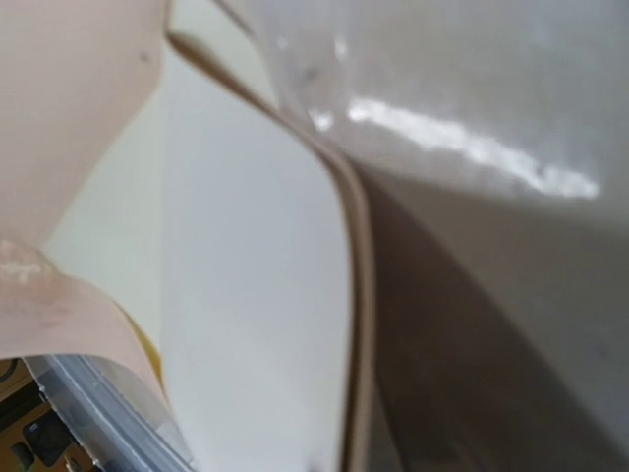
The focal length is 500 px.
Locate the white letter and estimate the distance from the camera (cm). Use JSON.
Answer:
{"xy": [246, 315], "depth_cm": 8.5}

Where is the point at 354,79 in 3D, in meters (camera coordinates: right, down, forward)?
(0.005, -0.016, 0.050)

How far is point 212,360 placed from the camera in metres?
0.105

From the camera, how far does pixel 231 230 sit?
7.7 centimetres

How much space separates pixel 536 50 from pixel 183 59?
0.048m

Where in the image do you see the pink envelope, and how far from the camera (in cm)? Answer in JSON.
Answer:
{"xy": [69, 118], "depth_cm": 10.2}

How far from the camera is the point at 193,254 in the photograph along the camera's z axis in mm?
90

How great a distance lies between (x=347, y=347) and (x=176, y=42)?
0.165 ft

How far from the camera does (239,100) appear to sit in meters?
0.062

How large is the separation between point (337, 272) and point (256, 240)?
1.5cm

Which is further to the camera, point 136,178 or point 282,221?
point 136,178

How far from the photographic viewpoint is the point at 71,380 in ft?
1.153

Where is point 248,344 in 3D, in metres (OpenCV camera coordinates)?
(-0.011, 0.020, 0.090)

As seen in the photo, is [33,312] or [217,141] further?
[33,312]

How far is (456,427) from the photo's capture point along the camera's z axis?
70 millimetres

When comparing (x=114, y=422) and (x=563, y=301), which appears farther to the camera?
(x=114, y=422)

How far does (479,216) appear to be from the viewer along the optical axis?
51 millimetres

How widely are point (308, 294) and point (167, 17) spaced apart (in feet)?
0.148

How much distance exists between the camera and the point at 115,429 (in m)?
0.306
